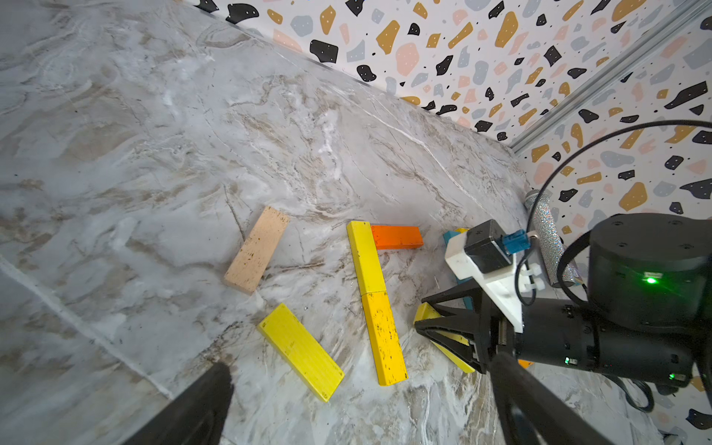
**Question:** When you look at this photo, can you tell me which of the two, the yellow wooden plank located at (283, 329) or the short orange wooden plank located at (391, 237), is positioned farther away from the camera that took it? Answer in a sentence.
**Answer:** Ranking the yellow wooden plank located at (283, 329) and the short orange wooden plank located at (391, 237) by depth, the farther comes out as the short orange wooden plank.

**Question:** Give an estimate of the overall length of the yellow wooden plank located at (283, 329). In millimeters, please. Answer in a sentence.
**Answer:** At full length, the yellow wooden plank located at (283, 329) measures close to 89 mm.

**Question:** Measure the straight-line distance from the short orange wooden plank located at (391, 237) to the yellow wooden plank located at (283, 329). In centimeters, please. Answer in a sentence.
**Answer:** A straight line from the short orange wooden plank located at (391, 237) to the yellow wooden plank located at (283, 329) would be 18.2 cm long.

